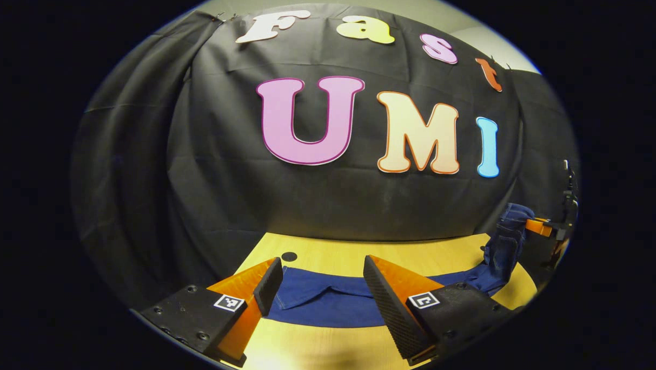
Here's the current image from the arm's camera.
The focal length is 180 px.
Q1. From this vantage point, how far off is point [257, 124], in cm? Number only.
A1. 47.0

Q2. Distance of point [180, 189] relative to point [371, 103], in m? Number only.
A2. 0.824

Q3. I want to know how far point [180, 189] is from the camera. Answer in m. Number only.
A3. 0.546

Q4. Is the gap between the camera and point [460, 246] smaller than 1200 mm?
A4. yes

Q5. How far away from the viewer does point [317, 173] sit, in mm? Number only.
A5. 528

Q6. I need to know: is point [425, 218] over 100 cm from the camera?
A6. no

